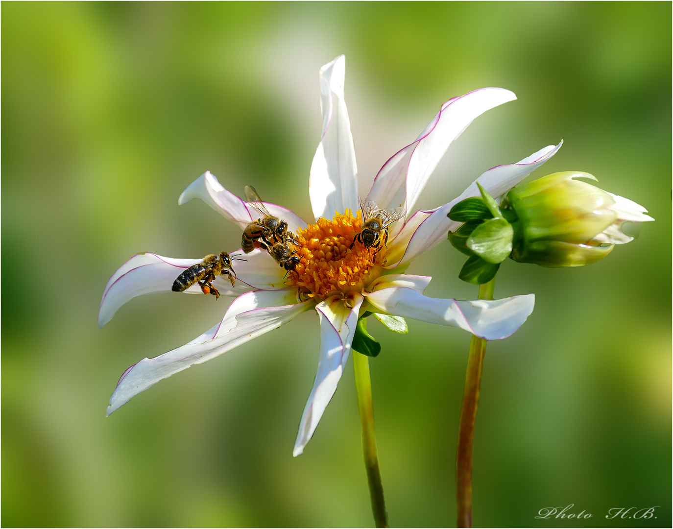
What distance separates the pink-edged petal near (214, 339) from the camera? (Unit: cm) A rough figure will do.
Looking through the camera, the pink-edged petal near (214, 339) is about 13 centimeters away.
camera to the flower stem near (469, 420) distance pls
(Unit: cm) A rough figure will do.
In this image, the depth of the flower stem near (469, 420) is roughly 14 centimeters.
For this image, is the camera closer to the surface at (589, 407) or not, when compared with the honey bee near (206, 274)? Yes or no?
no
Which is further into the scene, the surface at (645, 372) or the yellow pollen disc near (334, 257)?
Of the two, the surface at (645, 372) and the yellow pollen disc near (334, 257), the farther is the surface at (645, 372).
Depth check: which is nearer the camera, the surface at (552, 298) or the flower bud near (568, 221)?
In the comparison between the surface at (552, 298) and the flower bud near (568, 221), the closer to the camera is the flower bud near (568, 221).
Camera-to-surface at (546, 437) range? (Unit: cm) A rough figure will do.
The depth of the surface at (546, 437) is 20 centimeters.
